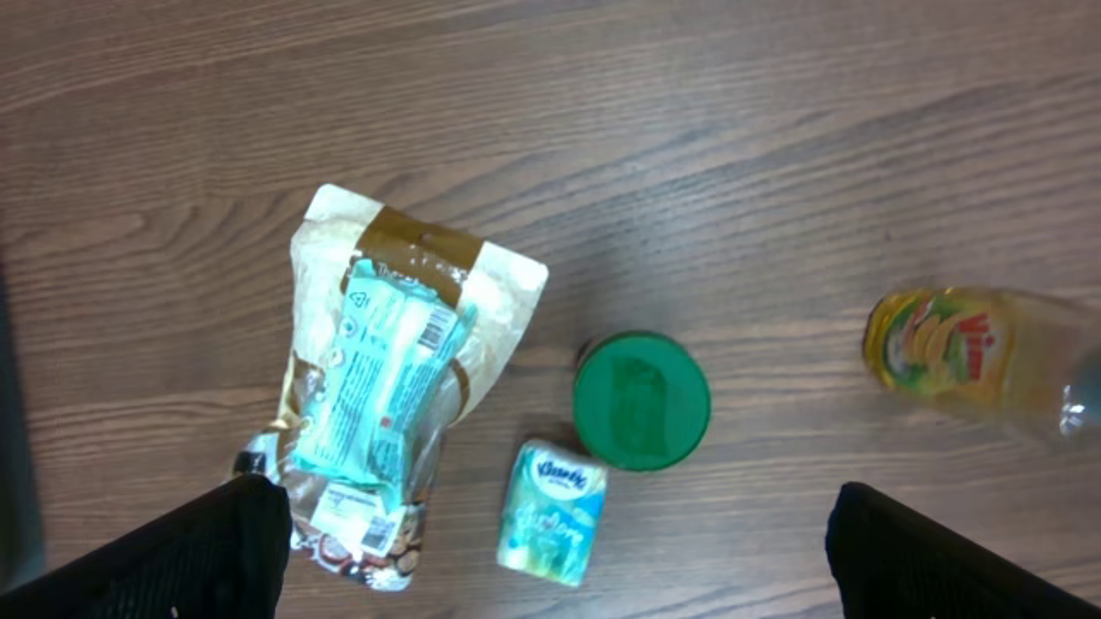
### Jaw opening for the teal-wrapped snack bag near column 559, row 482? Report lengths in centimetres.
5.5 centimetres or so.

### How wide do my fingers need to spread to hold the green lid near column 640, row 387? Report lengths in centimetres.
Maybe 6.2 centimetres.

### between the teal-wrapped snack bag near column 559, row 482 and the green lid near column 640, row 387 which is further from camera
Looks like the teal-wrapped snack bag.

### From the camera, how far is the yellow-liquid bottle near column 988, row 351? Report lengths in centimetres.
Maybe 23.1 centimetres.

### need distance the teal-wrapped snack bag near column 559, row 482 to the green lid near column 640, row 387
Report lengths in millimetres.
About 98 millimetres.

